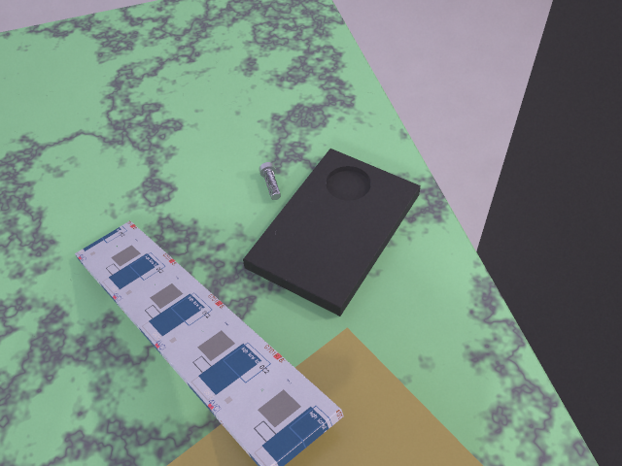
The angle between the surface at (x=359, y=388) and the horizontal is 0°.
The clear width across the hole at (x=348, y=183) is 3 cm.
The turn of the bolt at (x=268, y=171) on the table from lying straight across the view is 75°.
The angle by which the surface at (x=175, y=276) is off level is 20°.
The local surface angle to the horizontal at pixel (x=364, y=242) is 0°.
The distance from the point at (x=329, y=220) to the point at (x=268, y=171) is 7 cm.
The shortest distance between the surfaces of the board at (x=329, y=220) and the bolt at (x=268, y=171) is 1 cm.
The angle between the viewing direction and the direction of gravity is 36°.
